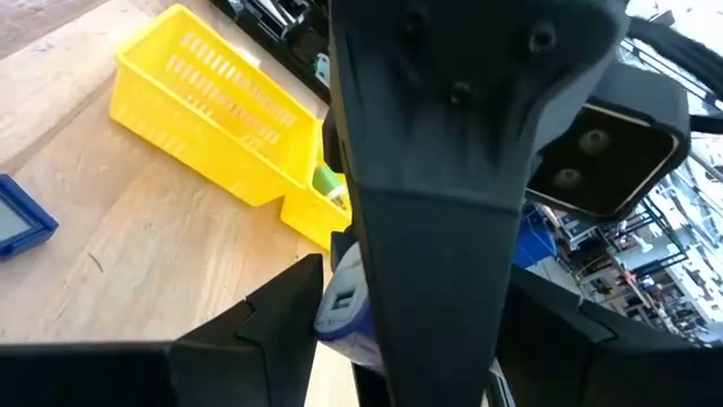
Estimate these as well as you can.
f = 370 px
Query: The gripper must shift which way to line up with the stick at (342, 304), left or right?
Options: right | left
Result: left
